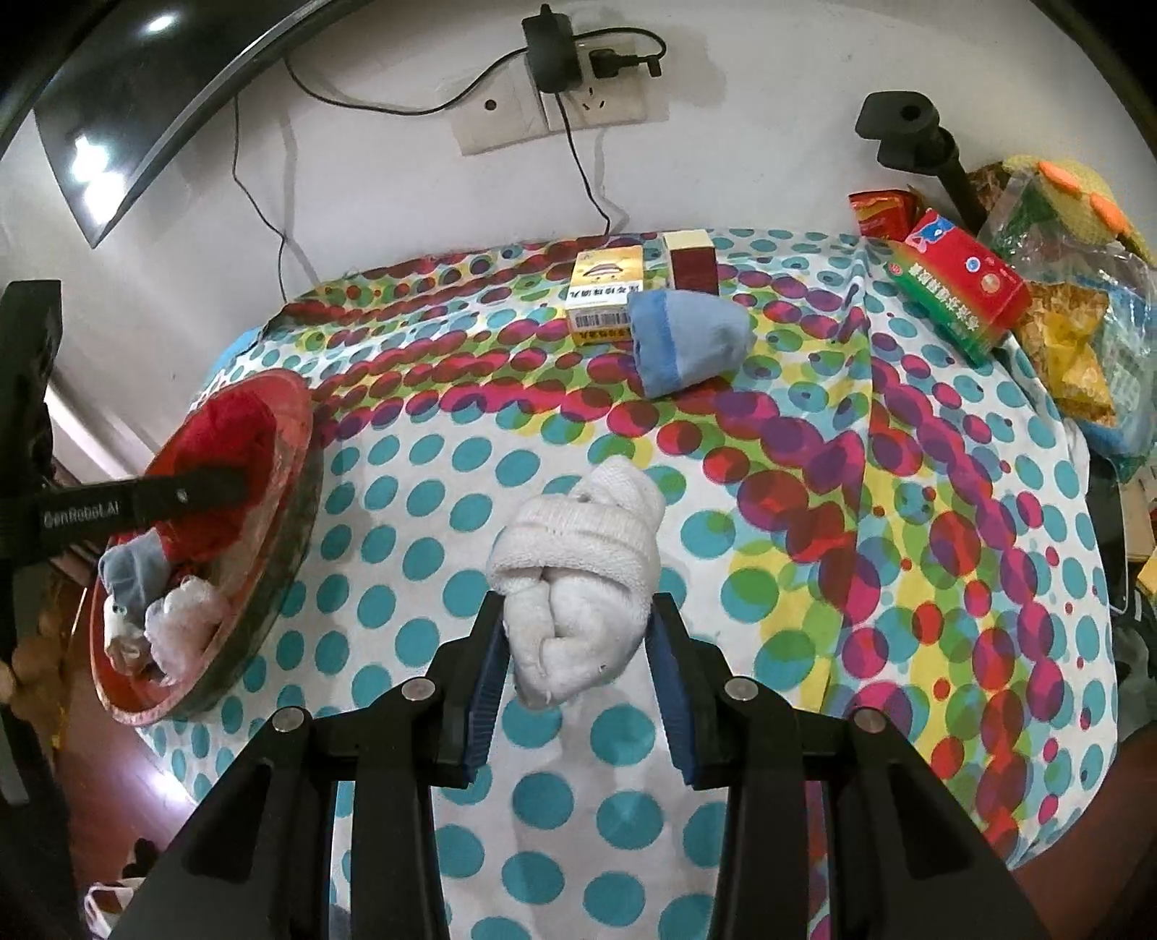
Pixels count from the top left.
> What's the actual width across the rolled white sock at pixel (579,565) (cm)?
Around 4.0 cm.
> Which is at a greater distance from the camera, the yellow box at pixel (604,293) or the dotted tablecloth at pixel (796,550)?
The yellow box.
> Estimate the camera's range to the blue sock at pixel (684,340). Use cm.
Around 22.1 cm.
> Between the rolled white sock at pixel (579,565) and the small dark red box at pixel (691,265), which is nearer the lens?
The rolled white sock.
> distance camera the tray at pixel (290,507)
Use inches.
Around 8.4 in.
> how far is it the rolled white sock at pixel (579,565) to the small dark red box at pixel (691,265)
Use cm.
Around 20.5 cm.
